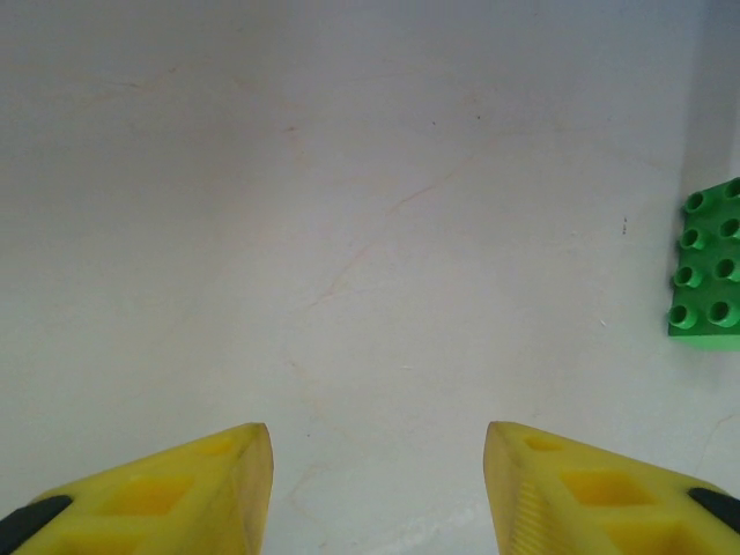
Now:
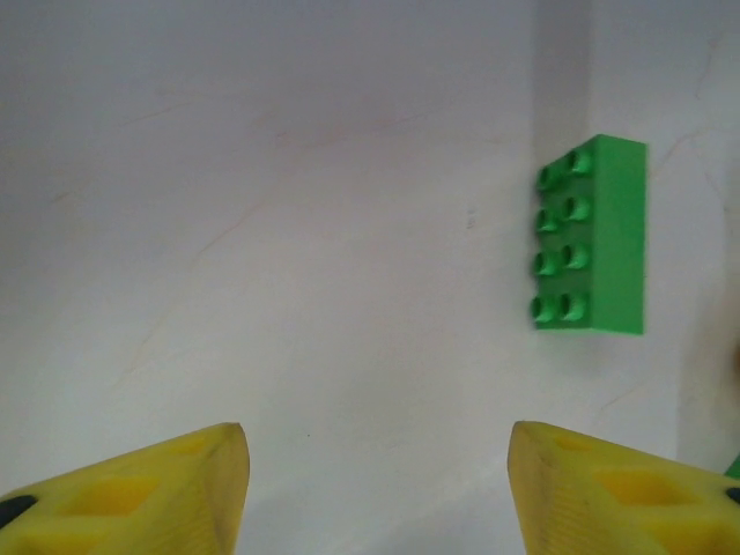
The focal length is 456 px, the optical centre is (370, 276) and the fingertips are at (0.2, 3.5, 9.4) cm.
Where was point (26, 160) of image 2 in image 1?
[264, 91]
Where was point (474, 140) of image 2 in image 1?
[634, 159]
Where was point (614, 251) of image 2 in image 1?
out of view
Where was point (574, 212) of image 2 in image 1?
[736, 231]
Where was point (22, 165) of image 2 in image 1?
[261, 96]
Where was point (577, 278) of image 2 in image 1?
[731, 290]
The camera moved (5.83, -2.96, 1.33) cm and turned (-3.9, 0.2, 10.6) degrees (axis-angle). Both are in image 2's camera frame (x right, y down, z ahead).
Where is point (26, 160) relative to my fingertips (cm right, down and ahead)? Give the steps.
In image 1: (264, 91)
Lens distortion: small
Without the rotation = (264, 91) rotated by (3.9, -0.2, -10.6) degrees = (223, 78)
Disparity in x = 223 - 26 = 197 px
Pixels from centre = 223 - 370 = -147 px
Depth = (focal length × move right - pixels from centre × move ahead) / disparity = (456 × 5.83 - (-147) × 1.33) / 197 = (2658.48 - (-195.51)) / 197 = 2853.99 / 197 = 14.5 cm
Right of the camera ≈ -11.1 cm
Down from the camera ≈ -3.8 cm
Offset = (right, down, depth) - fingertips = (-11.1, -3.8, 14.5) - (0.2, 3.5, 9.4) = (-11.3, -7.3, 5.1) cm
Between the fingers? no
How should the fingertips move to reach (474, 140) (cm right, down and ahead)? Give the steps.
In image 1: (634, 159)
Lens distortion: small
Without the rotation = (634, 159) rotated by (3.9, -0.2, -10.6) degrees = (609, 78)
Disparity in x = 609 - 474 = 135 px
Pixels from centre = 609 - 370 = 239 px
Depth = (focal length × move right - pixels from centre × move ahead) / disparity = (456 × 5.83 - 239 × 1.33) / 135 = (2658.48 - 317.87) / 135 = 2340.61 / 135 = 17.3 cm
Right of the camera = (x - centre x) × depth / focal length = (474 - 370) × 17.3 / 456 = 3.9 cm
Down from the camera = (y - centre y) × depth / focal length = (140 - 276) × 17.3 / 456 = -5.2 cm
Offset = (right, down, depth) - fingertips = (3.9, -5.2, 17.3) - (0.2, 3.5, 9.4) = (3.7, -8.7, 7.9) cm
Between the fingers? no
